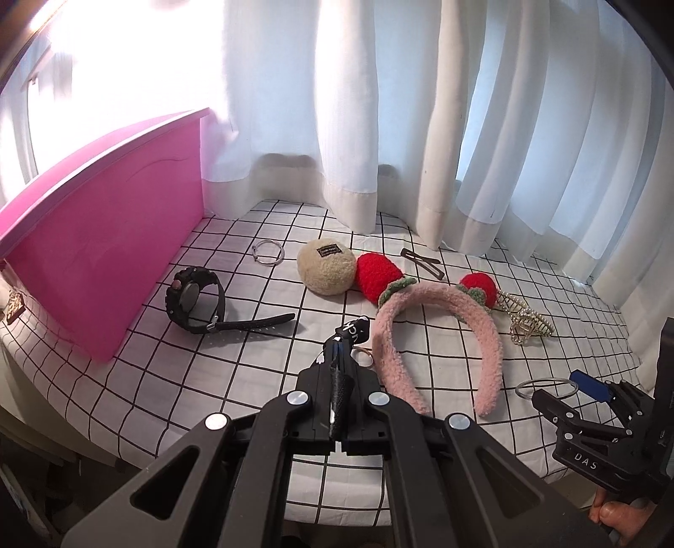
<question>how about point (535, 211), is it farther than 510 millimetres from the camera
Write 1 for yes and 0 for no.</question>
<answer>0</answer>
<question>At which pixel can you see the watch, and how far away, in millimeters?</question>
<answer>(198, 306), 260 millimetres</answer>
